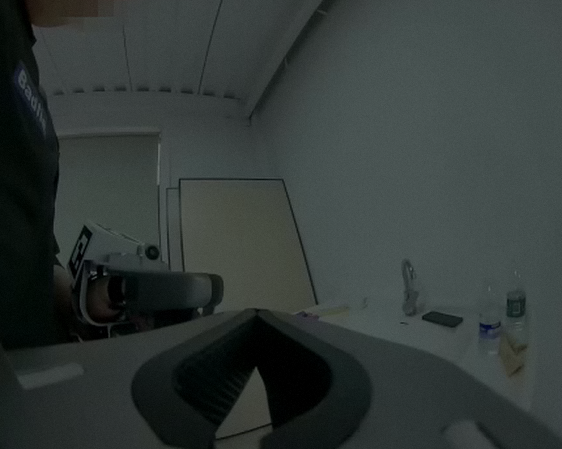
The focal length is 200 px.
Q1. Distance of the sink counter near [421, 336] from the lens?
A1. ~0.64 m

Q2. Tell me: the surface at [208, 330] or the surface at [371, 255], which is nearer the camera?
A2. the surface at [208, 330]

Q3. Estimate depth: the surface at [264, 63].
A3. ~1.50 m

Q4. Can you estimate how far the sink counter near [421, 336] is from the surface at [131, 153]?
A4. ~2.36 m

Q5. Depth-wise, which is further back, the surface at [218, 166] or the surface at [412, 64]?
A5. the surface at [218, 166]

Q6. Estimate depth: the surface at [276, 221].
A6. ~1.51 m

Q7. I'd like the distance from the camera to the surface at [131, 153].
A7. ~1.46 m

